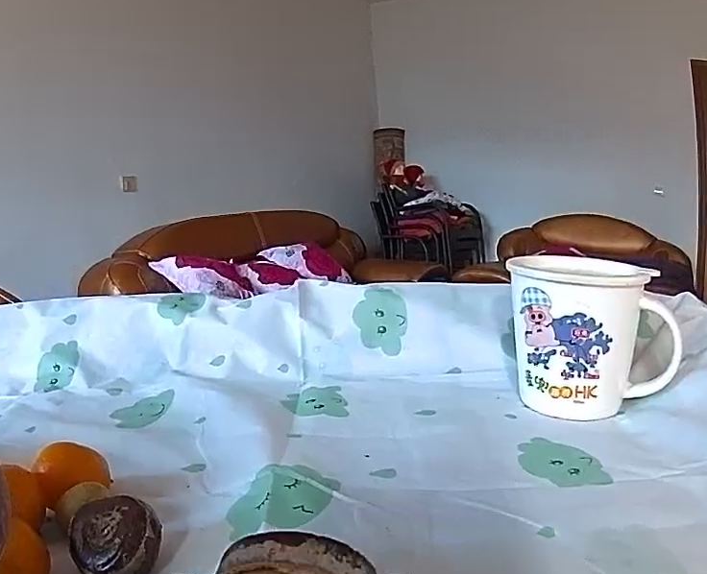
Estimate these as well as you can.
pixel (x=174, y=212) distance from lens ... 10.9 feet
pixel (x=615, y=61) distance from viewpoint ... 12.9 feet
nearer to lens (pixel (x=13, y=324) / pixel (x=182, y=14)) ... pixel (x=13, y=324)
closer: pixel (x=26, y=151) or pixel (x=630, y=9) ... pixel (x=26, y=151)
depth reading for pixel (x=644, y=323) ... 1.2 feet
